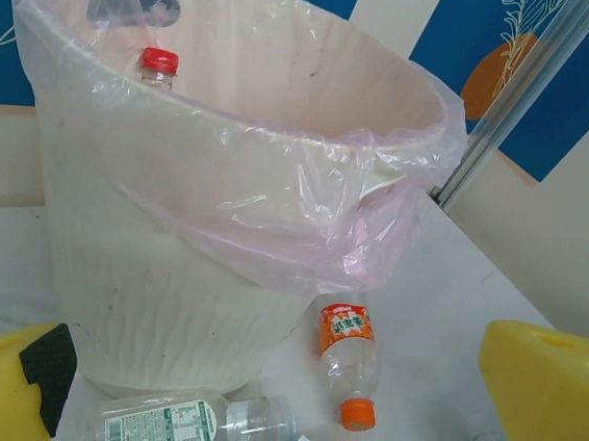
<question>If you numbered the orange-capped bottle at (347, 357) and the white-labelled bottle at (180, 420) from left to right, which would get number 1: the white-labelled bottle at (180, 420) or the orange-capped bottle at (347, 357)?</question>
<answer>the white-labelled bottle</answer>
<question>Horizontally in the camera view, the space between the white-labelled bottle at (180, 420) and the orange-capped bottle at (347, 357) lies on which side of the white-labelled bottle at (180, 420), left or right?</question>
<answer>right</answer>
